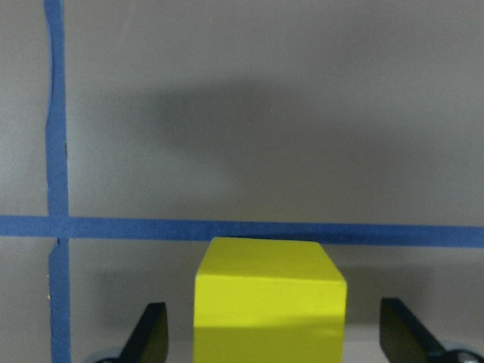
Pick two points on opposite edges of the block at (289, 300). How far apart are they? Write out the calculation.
Real size ≈ 4.8 cm
Edges: (194, 300), (345, 300)
Size in pixels = 345 − 194 = 151 px
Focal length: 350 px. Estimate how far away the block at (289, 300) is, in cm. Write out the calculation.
Depth = focal length × real size / size in pixels = 350 × 4.8 / 151 = 11.1 cm
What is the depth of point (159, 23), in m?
0.159
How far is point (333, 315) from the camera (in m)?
0.112
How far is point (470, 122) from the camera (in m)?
0.160
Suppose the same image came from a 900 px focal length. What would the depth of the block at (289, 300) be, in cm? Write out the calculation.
Depth = focal length × real size / size in pixels = 900 × 4.8 / 151 = 28.6 cm
